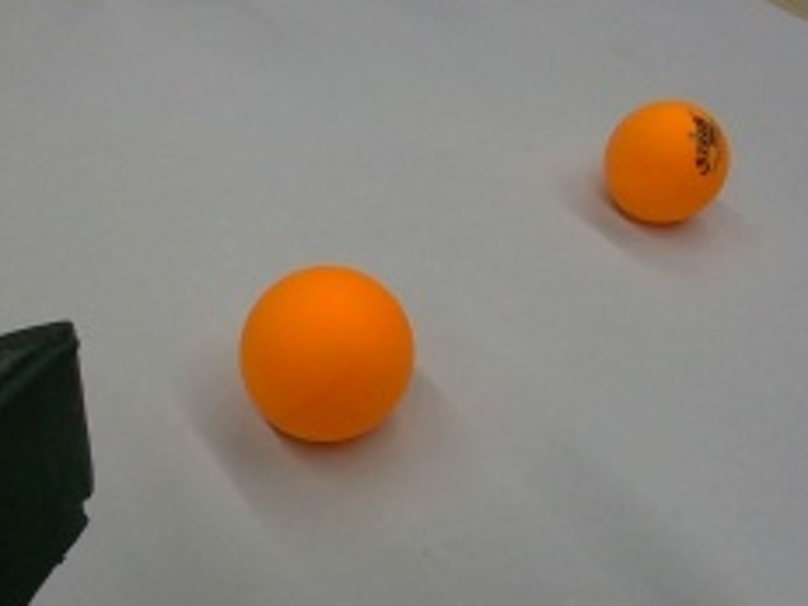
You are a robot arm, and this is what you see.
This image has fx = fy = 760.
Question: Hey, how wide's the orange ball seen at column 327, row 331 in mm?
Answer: 38 millimetres

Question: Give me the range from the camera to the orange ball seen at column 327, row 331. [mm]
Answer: 160 millimetres

